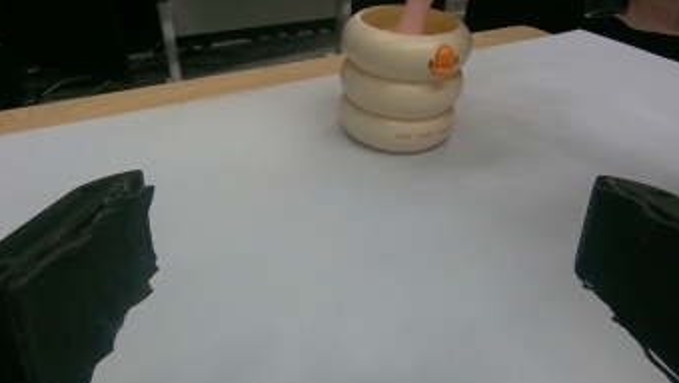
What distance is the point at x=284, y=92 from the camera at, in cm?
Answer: Around 45.0 centimeters
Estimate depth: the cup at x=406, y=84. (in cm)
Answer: Around 32.6 centimeters
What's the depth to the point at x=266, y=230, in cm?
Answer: Around 28.7 centimeters
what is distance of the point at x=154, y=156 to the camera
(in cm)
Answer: Around 34.7 centimeters
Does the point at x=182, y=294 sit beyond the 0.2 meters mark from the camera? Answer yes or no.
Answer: Yes
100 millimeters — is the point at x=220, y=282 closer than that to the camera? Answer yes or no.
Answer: No
